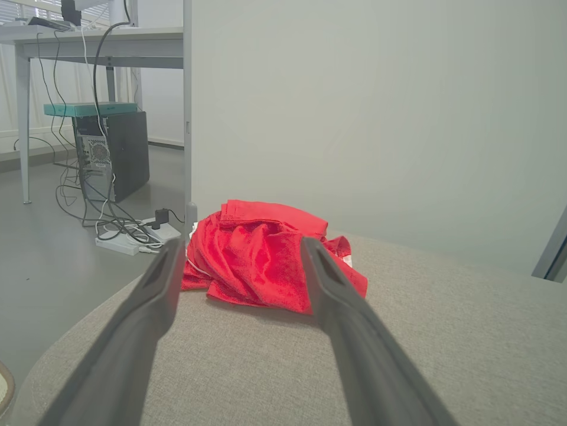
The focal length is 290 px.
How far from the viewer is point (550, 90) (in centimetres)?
60.6

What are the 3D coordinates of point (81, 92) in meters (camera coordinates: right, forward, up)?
(-1.338, 1.747, 0.805)

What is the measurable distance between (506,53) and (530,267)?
1.550 feet

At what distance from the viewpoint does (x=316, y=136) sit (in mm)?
748

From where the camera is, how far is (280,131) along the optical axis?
2.499ft

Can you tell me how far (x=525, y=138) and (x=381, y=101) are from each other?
0.299 m

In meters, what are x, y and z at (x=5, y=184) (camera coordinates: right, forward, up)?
(-1.513, 1.383, 0.151)

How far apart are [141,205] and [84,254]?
0.463 metres

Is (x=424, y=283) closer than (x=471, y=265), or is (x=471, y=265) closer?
(x=424, y=283)

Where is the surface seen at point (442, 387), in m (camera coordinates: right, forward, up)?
(0.127, 0.249, -0.141)

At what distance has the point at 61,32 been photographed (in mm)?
744

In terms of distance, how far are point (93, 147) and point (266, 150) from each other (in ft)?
2.795

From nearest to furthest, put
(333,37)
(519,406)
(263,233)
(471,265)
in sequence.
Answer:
(519,406) → (263,233) → (471,265) → (333,37)

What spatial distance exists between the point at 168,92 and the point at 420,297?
2.320 metres

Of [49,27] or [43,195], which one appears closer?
[49,27]

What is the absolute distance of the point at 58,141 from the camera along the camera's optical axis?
5.747 ft

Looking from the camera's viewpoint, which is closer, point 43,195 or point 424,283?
point 424,283

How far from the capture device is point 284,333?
0.283m

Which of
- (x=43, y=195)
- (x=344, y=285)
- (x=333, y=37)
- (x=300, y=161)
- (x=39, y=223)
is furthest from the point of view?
(x=43, y=195)

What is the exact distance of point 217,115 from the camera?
0.769 metres

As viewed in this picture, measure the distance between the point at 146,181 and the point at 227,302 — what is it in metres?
1.573

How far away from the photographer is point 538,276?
0.722 meters

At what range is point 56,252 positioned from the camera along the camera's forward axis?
3.086 feet
